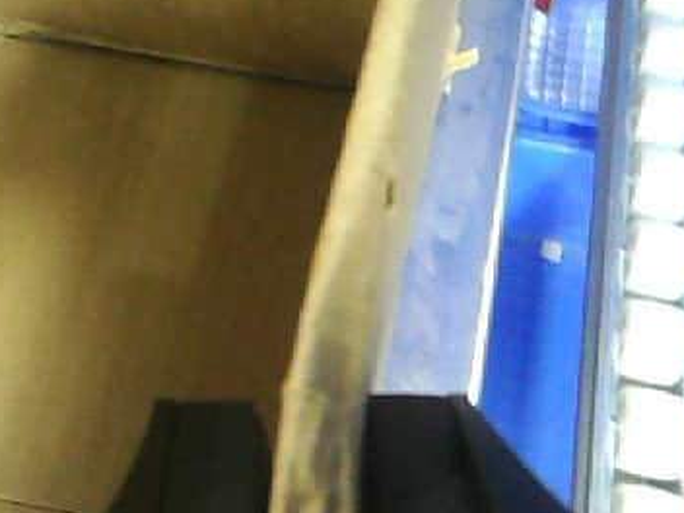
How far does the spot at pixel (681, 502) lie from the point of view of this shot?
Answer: 35.4 centimetres.
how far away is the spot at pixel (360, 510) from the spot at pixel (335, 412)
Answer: 0.9 centimetres.
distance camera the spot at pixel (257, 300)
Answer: 29.7 centimetres.
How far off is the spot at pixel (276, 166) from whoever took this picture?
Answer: 31.1 centimetres.
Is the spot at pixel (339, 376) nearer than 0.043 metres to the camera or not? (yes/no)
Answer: No.
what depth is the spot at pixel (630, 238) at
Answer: 39.7 centimetres.
